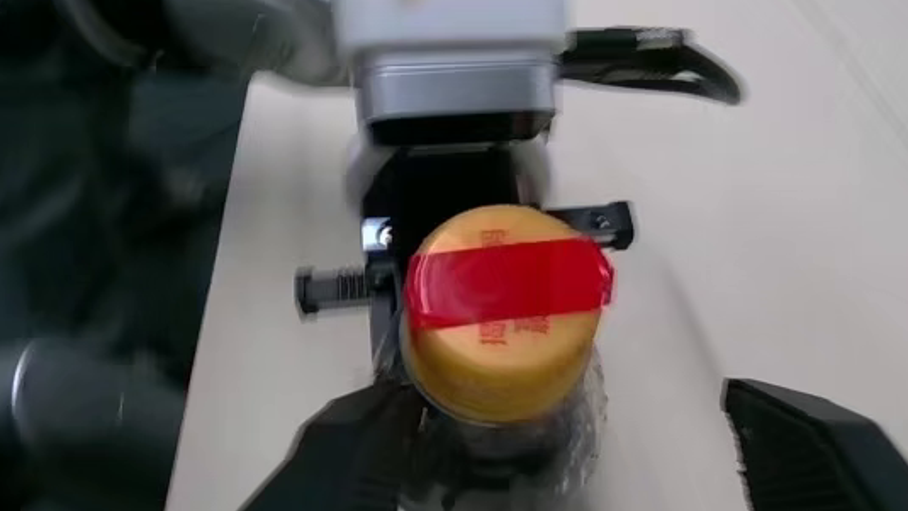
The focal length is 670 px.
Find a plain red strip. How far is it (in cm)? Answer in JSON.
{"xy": [533, 279], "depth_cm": 9.9}
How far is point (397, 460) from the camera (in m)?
0.097
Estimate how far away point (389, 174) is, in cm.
17.5
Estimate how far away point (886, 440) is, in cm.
7.6
